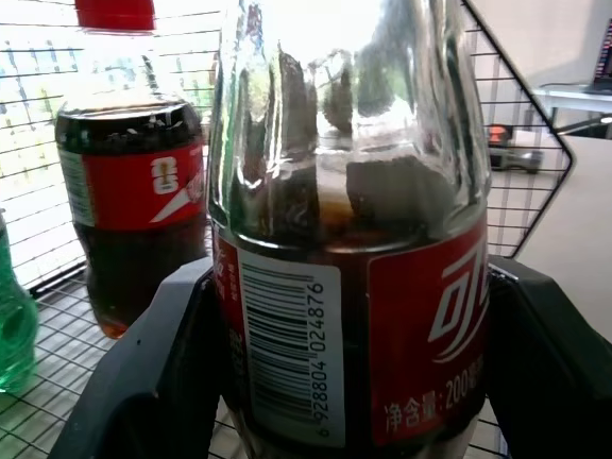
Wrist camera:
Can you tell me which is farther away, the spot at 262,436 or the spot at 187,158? the spot at 187,158
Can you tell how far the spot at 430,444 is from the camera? 66 mm
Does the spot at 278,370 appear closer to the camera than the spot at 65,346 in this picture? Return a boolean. true
